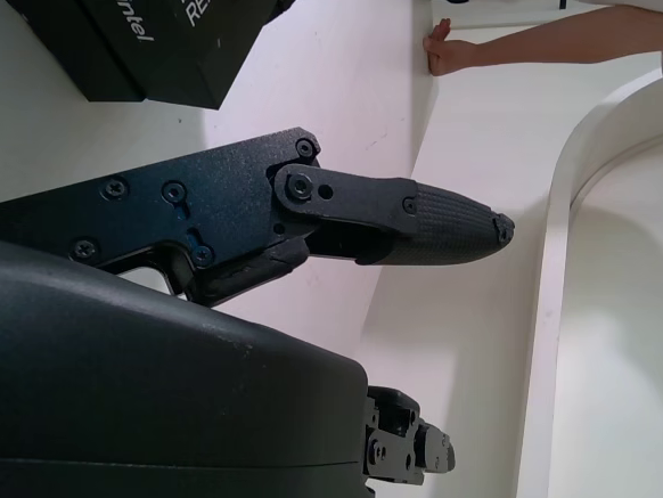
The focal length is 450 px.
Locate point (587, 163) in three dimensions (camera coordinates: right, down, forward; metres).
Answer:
(0.581, -0.194, 1.009)

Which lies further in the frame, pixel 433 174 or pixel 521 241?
pixel 433 174

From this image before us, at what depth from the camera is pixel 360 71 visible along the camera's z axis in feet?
1.88

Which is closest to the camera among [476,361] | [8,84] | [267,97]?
[8,84]

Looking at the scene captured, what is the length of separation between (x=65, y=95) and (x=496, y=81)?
4.604 ft

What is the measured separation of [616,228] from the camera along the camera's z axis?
97.1 centimetres

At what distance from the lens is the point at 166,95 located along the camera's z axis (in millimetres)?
220

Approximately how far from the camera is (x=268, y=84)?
1.280ft

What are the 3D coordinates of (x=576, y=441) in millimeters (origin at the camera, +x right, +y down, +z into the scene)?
(425, 334, 765)

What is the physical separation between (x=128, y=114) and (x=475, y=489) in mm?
863

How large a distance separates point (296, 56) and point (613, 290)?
2.654ft

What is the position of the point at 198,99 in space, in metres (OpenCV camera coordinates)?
(-0.064, -0.072, 0.217)

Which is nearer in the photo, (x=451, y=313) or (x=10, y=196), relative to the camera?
(x=10, y=196)

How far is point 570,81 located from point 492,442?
3.391 ft

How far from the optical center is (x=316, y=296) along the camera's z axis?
1.809ft

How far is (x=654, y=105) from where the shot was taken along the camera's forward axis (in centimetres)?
97.0

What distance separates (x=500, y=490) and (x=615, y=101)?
0.81 meters

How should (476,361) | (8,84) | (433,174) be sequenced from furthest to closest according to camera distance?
(433,174) > (476,361) > (8,84)

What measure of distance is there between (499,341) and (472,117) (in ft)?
2.28

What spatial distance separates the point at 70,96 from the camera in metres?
0.23

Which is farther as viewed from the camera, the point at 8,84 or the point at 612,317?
the point at 612,317

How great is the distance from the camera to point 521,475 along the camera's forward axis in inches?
24.31

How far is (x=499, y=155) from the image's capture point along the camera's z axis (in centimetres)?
123.0
